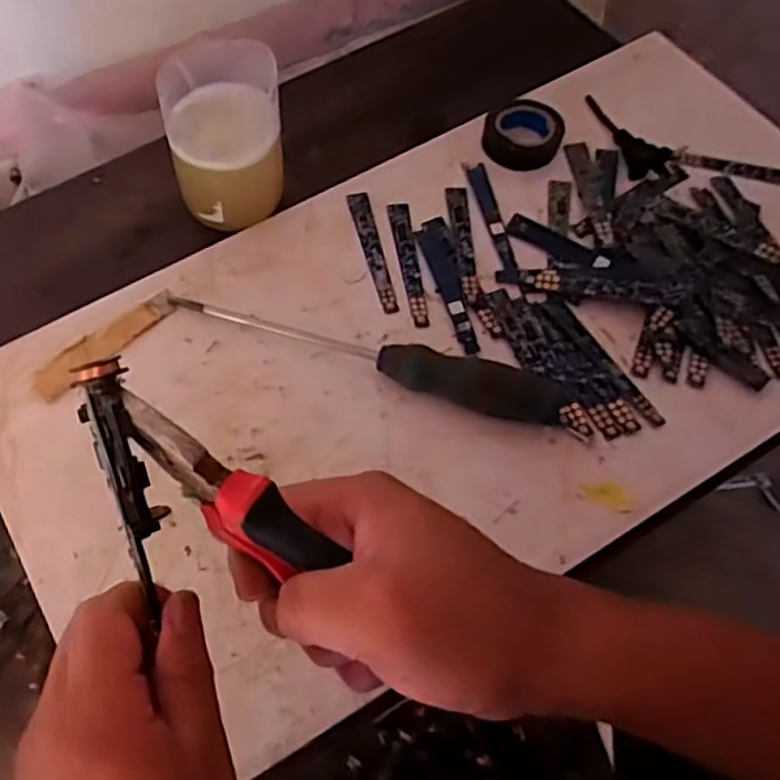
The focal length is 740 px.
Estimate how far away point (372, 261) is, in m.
0.502
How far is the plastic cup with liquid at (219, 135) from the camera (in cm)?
49.4
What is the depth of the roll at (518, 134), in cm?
53.6
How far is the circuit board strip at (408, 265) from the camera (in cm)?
50.0
